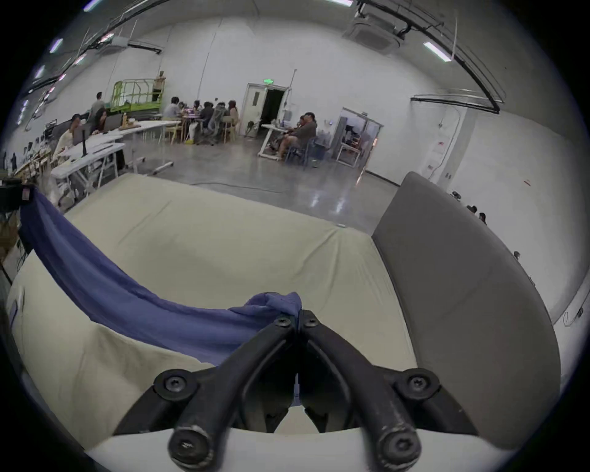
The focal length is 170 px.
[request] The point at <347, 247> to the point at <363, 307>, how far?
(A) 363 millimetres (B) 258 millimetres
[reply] A
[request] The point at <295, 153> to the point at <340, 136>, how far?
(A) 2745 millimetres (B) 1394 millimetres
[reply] A
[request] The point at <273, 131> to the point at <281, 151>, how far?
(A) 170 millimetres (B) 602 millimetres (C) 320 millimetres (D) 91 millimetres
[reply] B
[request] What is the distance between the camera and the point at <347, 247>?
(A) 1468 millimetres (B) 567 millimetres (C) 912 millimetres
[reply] C
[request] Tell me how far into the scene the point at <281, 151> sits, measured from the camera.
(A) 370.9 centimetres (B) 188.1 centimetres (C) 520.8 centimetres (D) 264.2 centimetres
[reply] A
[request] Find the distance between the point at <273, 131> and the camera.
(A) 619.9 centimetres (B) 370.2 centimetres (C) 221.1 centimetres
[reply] B
